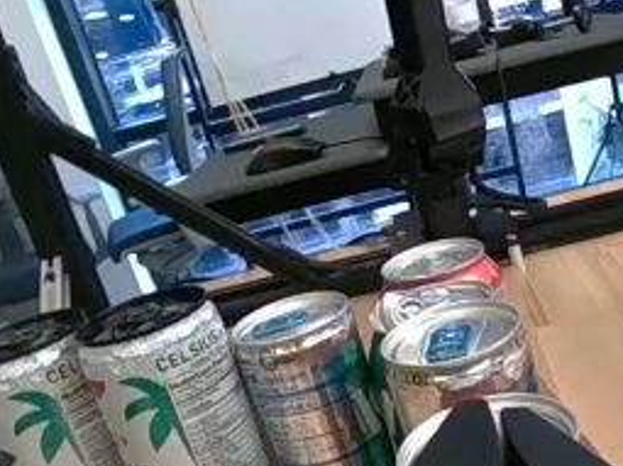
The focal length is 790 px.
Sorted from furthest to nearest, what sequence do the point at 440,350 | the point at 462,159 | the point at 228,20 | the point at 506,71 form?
the point at 228,20
the point at 506,71
the point at 462,159
the point at 440,350

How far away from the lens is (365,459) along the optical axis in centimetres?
33.8

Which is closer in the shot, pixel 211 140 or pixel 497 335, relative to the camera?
pixel 497 335

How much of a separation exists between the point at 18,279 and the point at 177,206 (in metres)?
2.718

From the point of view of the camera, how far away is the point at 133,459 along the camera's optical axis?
326 mm

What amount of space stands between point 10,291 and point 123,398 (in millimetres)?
3174

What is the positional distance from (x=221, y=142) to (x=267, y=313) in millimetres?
3437

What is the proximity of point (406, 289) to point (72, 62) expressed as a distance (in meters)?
3.806

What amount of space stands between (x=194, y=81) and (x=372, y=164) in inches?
105.28

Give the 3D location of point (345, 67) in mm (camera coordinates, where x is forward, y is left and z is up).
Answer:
(3557, -165, 722)

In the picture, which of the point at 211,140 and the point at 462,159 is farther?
the point at 211,140

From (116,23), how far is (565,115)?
207.0cm

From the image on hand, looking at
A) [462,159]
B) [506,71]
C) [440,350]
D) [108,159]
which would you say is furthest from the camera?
[506,71]

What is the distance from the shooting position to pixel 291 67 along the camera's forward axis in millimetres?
3605

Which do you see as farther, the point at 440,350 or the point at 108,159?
the point at 108,159

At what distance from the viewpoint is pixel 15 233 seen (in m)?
3.482

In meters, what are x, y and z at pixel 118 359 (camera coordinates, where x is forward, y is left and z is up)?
(0.313, 0.072, -0.049)

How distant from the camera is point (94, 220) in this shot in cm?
351.8

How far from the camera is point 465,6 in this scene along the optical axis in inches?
129.87

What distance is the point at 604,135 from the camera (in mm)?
3298

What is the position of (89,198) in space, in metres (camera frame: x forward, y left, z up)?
(3.522, 0.910, 0.133)

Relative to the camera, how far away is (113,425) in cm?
32.5

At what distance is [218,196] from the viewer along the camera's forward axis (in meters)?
1.213
